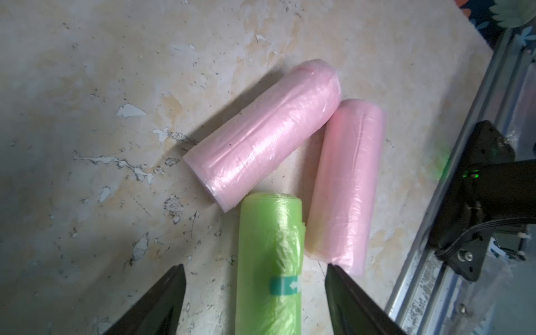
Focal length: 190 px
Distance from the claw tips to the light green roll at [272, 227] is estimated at 3.6 centimeters.
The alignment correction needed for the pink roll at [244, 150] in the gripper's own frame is 1.0 centimeters to the left and 4.1 centimeters up.
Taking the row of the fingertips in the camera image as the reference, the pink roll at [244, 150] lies above it.
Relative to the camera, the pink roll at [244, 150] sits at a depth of 12.8 centimeters.
